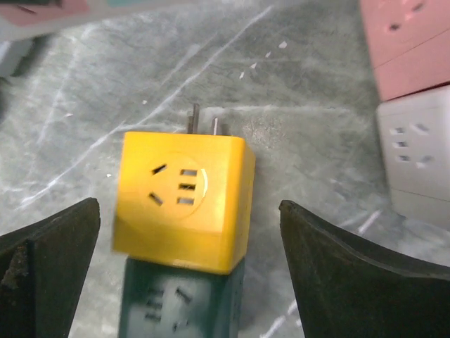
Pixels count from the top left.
Query: If the picture were gradually cropped from its left side, which of the pink cube located at 429,36 or the yellow cube adapter located at 186,172 would survive longer?
Result: the pink cube
Query: If the pink cube located at 429,36 were moved across to the opposite side of the gripper, which way would it go in the image, left or right?
Result: left
